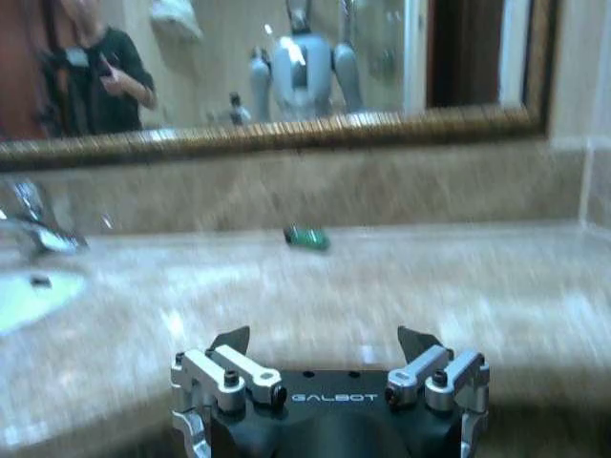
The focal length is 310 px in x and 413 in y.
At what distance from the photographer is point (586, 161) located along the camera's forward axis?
0.60m

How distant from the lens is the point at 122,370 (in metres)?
0.30

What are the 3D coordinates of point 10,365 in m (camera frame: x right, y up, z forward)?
(-0.310, -0.101, 0.319)

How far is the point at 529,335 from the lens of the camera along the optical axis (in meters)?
0.31

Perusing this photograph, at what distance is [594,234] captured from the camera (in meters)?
0.57

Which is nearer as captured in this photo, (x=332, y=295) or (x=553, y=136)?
(x=332, y=295)

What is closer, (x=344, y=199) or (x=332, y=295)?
(x=332, y=295)

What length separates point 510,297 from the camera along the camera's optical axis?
385 mm

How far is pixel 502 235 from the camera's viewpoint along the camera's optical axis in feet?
1.94

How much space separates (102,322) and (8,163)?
1.972 feet

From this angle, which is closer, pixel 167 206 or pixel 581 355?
pixel 581 355

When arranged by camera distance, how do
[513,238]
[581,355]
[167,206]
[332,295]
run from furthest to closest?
[167,206] → [513,238] → [332,295] → [581,355]

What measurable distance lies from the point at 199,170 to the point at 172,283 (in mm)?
265

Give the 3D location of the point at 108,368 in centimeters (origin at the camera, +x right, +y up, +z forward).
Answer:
(-19.8, -9.8, 30.3)

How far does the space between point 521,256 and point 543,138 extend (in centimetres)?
23.1

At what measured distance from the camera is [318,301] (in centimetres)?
40.3

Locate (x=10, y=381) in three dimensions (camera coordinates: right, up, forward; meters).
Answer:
(-0.288, -0.105, 0.297)

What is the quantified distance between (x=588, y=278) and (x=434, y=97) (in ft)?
4.43

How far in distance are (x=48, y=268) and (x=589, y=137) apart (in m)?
1.09

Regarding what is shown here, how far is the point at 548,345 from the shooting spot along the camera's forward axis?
0.30 metres

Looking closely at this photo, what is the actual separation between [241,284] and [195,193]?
1.007 ft

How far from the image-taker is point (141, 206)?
2.339ft

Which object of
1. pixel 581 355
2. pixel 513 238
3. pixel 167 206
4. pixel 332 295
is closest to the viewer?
pixel 581 355
